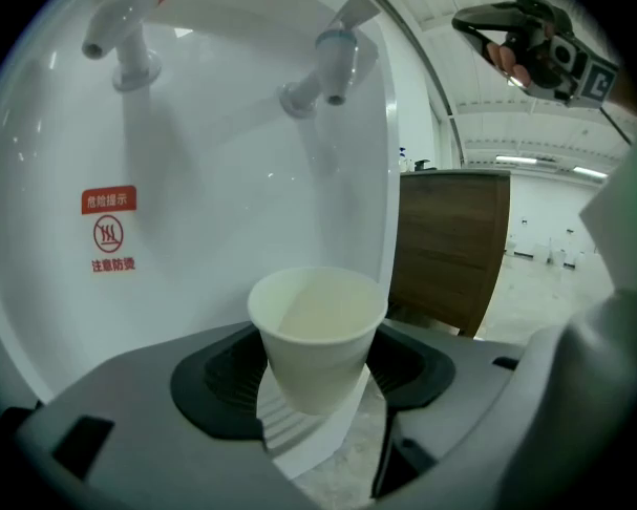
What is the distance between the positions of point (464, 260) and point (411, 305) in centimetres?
28.5

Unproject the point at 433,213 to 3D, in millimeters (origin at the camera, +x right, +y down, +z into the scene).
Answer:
(401, -141, 468)

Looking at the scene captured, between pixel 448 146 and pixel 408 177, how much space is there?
2.96 metres

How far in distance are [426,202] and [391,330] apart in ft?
1.90

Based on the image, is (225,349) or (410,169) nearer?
(225,349)

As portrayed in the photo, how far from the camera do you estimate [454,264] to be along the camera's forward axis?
44.8 centimetres

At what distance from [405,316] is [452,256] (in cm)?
34.8

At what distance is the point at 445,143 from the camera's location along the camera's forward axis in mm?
1993

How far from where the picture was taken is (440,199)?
0.44 m

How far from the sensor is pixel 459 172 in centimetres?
36.7

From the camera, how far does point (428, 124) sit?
3.245 feet

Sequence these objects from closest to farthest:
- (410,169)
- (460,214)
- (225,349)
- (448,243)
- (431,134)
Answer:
(225,349)
(460,214)
(448,243)
(410,169)
(431,134)

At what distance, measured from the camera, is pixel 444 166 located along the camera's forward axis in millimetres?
2114

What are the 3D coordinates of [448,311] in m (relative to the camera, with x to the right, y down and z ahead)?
(0.492, 0.218, 0.487)

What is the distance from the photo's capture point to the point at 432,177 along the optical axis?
0.44 meters

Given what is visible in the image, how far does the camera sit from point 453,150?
2345mm

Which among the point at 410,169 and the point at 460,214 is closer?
the point at 460,214
